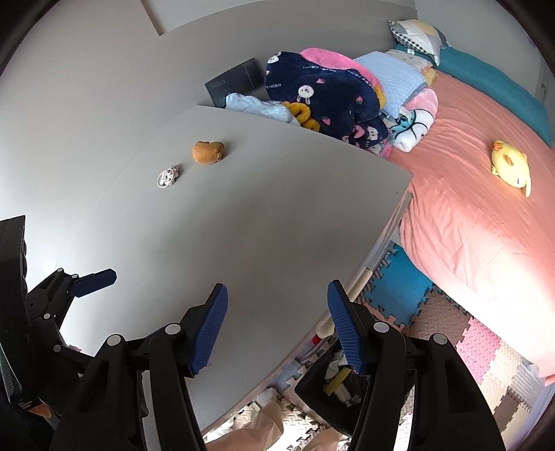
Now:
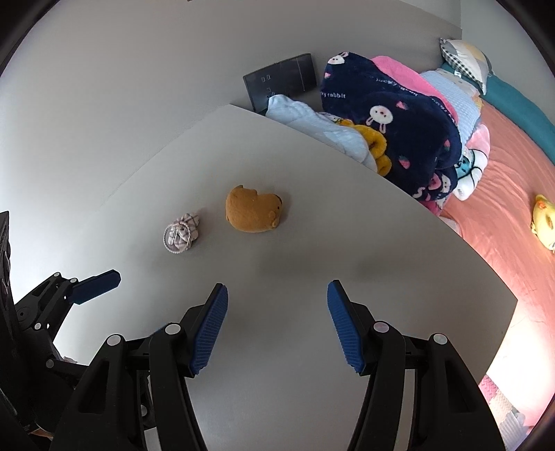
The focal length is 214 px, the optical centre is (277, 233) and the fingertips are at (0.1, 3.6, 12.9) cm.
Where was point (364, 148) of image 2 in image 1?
[286, 114]
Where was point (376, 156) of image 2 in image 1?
[302, 120]
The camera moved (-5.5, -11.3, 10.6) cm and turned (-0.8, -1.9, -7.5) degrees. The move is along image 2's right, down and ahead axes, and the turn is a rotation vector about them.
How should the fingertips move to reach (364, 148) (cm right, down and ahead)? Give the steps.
In image 1: (286, 114)
Lens distortion: too large to triangulate
Depth by eye ≈ 24.4 cm
Right of the camera ≈ 11.2 cm
Down from the camera ≈ -10.9 cm
From the fingertips = (right, down, depth) - fingertips = (11.2, -10.9, 24.4) - (0.1, 3.6, 12.9) = (11.1, -14.5, 11.5) cm
Would closing now pinch that exact spot? no
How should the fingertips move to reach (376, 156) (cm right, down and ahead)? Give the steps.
In image 1: (302, 120)
Lens distortion: too large to triangulate
Depth by eye ≈ 28.4 cm
Right of the camera ≈ 15.1 cm
Down from the camera ≈ -11.7 cm
From the fingertips = (right, down, depth) - fingertips = (15.1, -11.7, 28.4) - (0.1, 3.6, 12.9) = (15.0, -15.3, 15.5) cm
Would closing now pinch that exact spot? no
